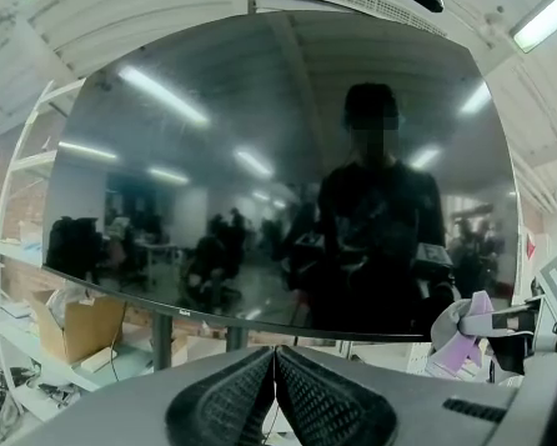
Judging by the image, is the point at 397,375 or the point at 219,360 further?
the point at 219,360

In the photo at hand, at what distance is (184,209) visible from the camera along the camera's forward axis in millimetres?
311

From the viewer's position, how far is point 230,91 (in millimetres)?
321

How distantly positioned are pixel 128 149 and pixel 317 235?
437 millimetres

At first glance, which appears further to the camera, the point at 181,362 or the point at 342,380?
the point at 181,362

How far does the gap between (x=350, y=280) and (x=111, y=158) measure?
557mm

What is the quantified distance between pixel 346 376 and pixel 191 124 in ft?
1.356

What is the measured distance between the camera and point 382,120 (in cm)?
27.4

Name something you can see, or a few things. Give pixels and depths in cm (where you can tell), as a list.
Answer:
- screen (250, 188): 29.7 cm
- cloth (453, 354)

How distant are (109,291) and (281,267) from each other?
397mm

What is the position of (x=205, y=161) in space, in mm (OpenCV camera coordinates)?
(-125, -109, 313)

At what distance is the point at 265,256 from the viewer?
28.2cm

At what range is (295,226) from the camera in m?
0.280

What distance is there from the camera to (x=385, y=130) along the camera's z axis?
10.70 inches

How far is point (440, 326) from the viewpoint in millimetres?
220

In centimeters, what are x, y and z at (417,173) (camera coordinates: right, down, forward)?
(21.6, -8.4, 25.9)

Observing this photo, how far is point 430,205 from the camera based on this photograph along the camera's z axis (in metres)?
0.252

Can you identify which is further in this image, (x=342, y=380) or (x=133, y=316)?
(x=133, y=316)
